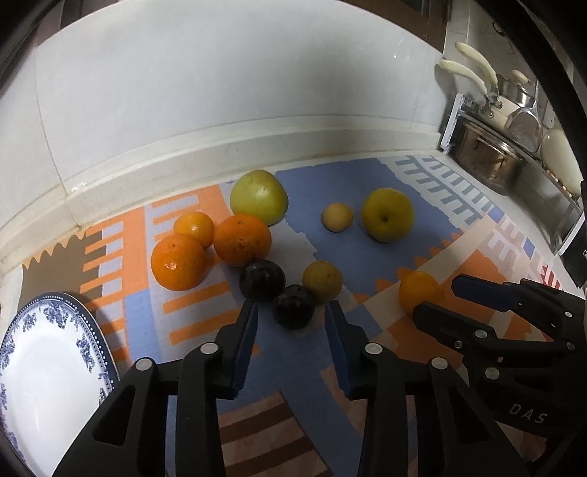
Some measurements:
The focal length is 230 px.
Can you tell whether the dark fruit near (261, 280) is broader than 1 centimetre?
Yep.
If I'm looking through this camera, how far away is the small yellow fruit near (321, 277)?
Roughly 13.9 centimetres.
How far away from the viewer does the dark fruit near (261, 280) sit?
Roughly 13.6 centimetres.
